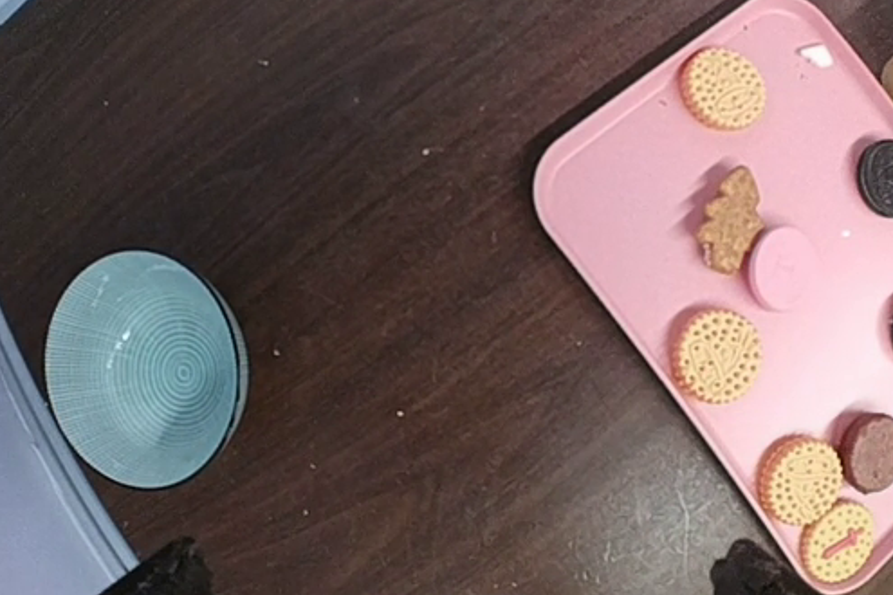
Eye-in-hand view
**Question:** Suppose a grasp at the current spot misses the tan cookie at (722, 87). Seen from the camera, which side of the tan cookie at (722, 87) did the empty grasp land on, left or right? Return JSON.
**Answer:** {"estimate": "left"}

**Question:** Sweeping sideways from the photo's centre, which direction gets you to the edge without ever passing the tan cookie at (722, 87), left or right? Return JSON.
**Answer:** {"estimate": "left"}

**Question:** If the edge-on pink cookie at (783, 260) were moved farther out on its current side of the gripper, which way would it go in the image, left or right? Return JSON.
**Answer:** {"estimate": "right"}

